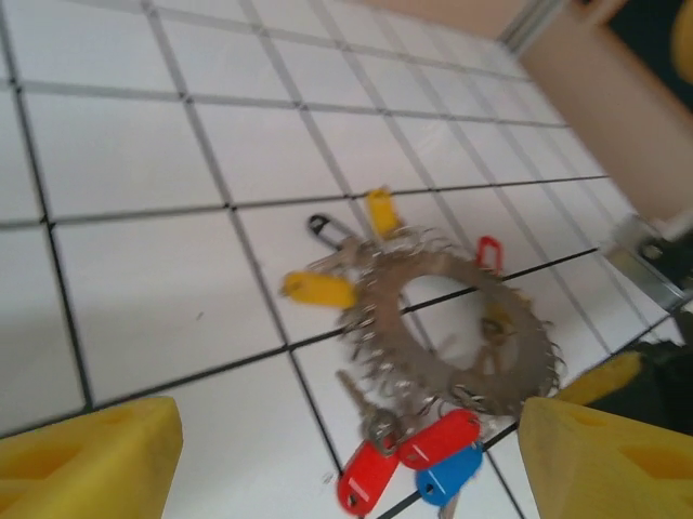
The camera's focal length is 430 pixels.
Operator: Robot gripper fingers open to 5 cm: is the yellow tag at (x=306, y=287) too wide to fit between them? Format: JSON
Robot: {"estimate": false}
Operator: Relative to the photo, should the yellow tag at (x=306, y=287) be pushed down or up so it arrives at the red-tagged key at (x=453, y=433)? Format: JSON
Robot: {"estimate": "down"}
Operator: Which horizontal direction does the yellow tag at (x=306, y=287) take toward the blue tag at (x=441, y=481) in this image, right or left? Format: JSON
Robot: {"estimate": "right"}
Operator: The red-tagged key is the destination. Which way should the yellow tag at (x=306, y=287) be pushed: left or right? Format: JSON
Robot: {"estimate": "right"}
Operator: If the yellow tag at (x=306, y=287) were slid to the blue tag at (x=441, y=481), which way would it move in the image, down or up? Format: JSON
Robot: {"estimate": "down"}
